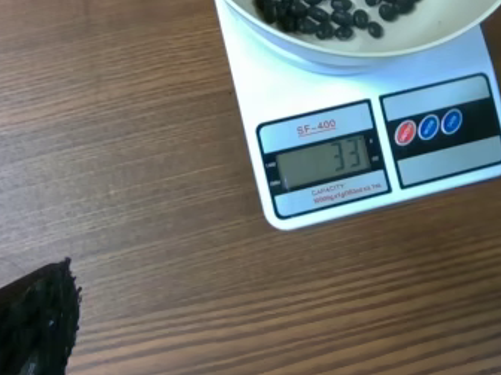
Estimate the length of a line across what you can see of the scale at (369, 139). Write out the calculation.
Actual size ≈ 15.0 cm
Edge pixels: (242, 116), (489, 59)
Size in pixels = sqrt((489 - 242)^2 + (116 - 59)^2) = 253 px
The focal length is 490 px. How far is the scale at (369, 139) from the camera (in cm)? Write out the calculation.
Distance = focal length * actual size / size in pixels = 490 * 15.0 / 253 = 29.1 cm
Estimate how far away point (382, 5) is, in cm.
26.9
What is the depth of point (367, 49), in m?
0.264
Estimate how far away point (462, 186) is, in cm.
29.8
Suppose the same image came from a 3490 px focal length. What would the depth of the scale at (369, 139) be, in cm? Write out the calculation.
Distance = focal length * actual size / size in pixels = 3490 * 15.0 / 253 = 206.9 cm
